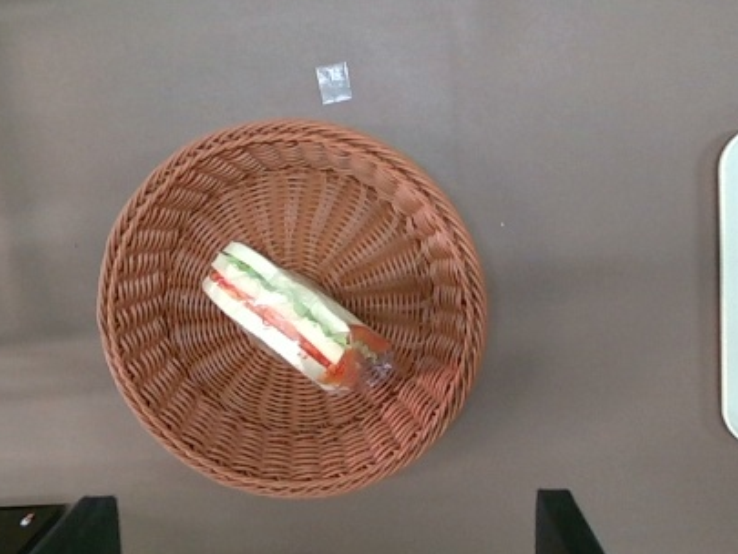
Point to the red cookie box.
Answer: I can't find the red cookie box in this picture.
Determine whether the spot at pixel (666, 547) is located at a distance greater than 100 cm from the camera. Reply YES or NO.
Answer: NO
What distance is the spot at pixel (542, 263) from the camera at? [cm]
Answer: roughly 57.5 cm
